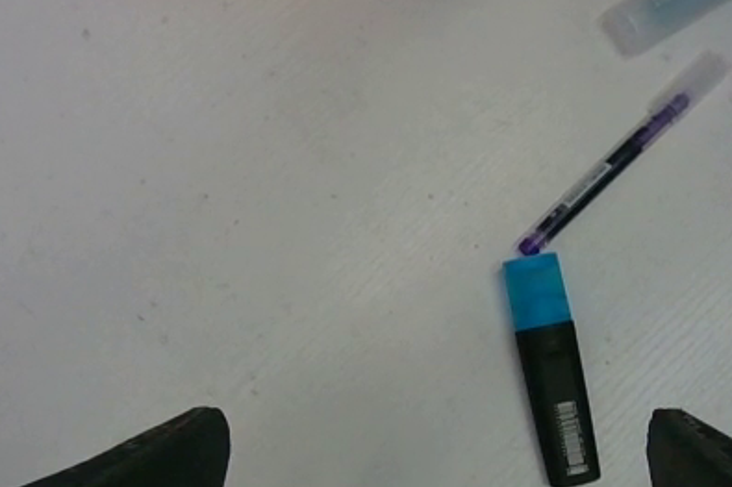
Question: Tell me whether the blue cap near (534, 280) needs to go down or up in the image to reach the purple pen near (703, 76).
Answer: Up.

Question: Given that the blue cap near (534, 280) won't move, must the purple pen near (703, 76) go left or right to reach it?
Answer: Left.

